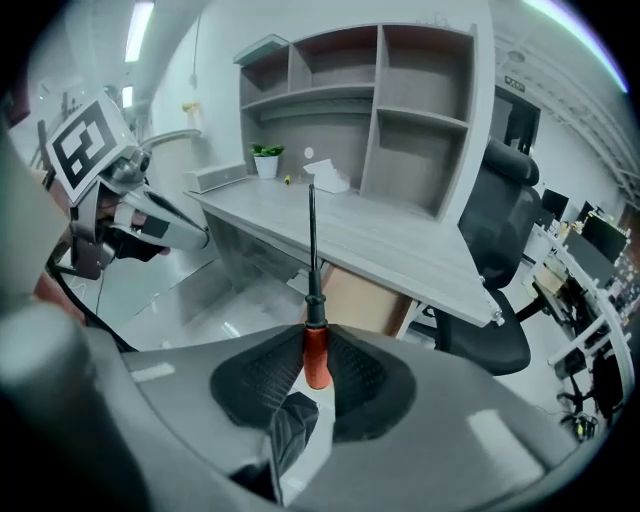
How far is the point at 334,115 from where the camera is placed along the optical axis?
0.465m

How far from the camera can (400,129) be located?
0.384m

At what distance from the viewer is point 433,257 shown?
0.767 ft

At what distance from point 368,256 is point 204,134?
1584 mm

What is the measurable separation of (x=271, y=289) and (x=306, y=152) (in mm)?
849

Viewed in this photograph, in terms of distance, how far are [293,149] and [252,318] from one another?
0.940m

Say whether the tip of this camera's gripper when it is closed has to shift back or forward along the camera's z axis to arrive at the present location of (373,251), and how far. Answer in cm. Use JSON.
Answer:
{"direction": "forward", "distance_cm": 13.3}

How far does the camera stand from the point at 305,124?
1.763 ft

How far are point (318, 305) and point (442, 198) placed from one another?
0.563m

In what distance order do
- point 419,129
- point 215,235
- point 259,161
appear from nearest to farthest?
point 419,129 < point 259,161 < point 215,235

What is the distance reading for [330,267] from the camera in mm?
320

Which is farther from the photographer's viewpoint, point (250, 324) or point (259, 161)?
point (250, 324)

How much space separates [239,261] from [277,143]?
2.275 feet

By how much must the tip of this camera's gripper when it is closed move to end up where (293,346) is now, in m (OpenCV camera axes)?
(-0.009, 0.013, -0.012)

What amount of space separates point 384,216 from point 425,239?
4.54 inches

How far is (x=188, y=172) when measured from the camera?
1.437 ft

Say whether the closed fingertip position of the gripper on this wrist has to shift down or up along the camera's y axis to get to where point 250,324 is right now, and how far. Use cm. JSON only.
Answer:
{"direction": "down", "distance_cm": 37.3}

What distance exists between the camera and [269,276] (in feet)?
3.575

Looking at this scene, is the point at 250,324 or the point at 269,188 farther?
the point at 250,324

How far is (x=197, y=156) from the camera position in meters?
1.106

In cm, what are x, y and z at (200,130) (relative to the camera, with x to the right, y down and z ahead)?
(-97.9, -101.4, 87.6)

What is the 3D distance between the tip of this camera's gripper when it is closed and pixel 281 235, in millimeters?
192

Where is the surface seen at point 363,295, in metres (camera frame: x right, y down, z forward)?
(0.100, 0.096, 0.315)

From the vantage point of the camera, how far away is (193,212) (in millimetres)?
922

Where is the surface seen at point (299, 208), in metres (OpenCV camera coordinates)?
(-0.044, -0.105, 0.364)

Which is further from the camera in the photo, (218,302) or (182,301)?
(218,302)

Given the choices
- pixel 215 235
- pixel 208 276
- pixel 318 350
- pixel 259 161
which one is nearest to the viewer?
pixel 318 350
